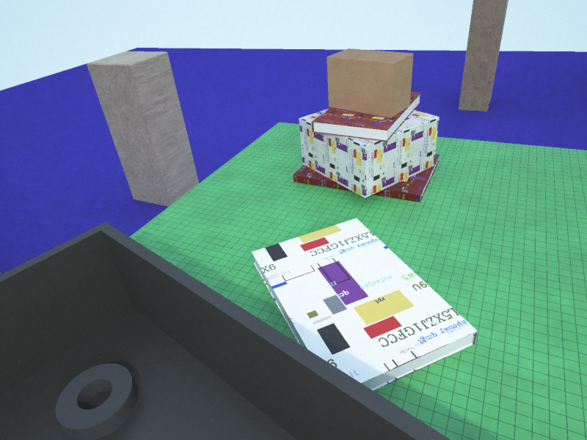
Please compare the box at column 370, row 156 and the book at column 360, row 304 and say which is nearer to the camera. The book.
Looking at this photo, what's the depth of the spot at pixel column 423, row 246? Around 22.4 inches.
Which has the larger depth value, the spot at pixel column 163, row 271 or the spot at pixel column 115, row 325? The spot at pixel column 115, row 325.
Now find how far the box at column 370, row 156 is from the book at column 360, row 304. Around 10.1 inches.
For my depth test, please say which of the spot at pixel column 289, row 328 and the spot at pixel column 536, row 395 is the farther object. The spot at pixel column 289, row 328.
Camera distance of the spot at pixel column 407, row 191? Around 26.2 inches.
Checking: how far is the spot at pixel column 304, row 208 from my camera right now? Around 26.6 inches.
